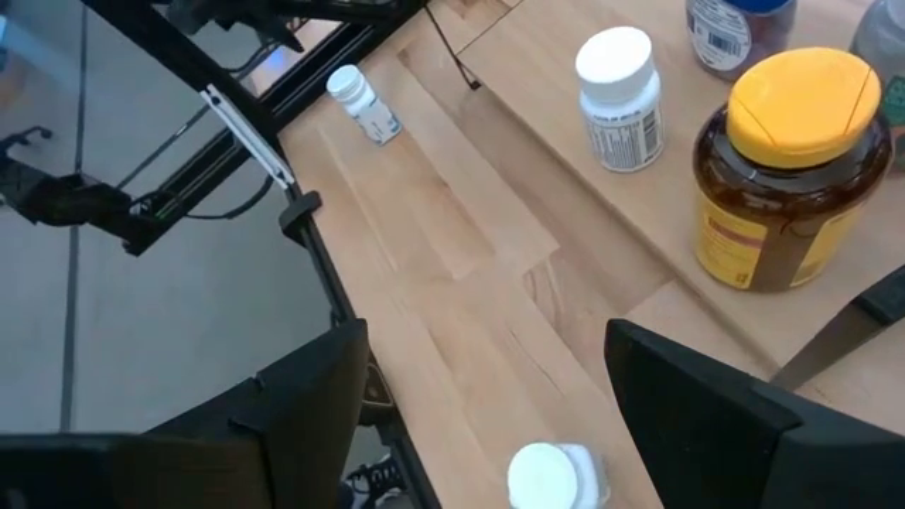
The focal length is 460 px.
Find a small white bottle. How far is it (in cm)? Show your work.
Pixel: (614, 61)
Opposite edges: (580, 104), (660, 95)
Size in pixels = sqrt((660 - 580)**2 + (104 - 95)**2) = 81 px
Real size ~ 4.9 cm
Depth = focal length * real size / size in pixels = 460 * 4.9 / 81 = 27.8 cm
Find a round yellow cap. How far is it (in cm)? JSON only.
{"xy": [806, 96], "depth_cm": 17.3}
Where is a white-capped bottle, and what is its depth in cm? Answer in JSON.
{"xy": [557, 475], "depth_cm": 24.6}
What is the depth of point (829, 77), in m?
0.172
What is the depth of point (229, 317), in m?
1.839
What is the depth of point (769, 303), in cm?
26.7
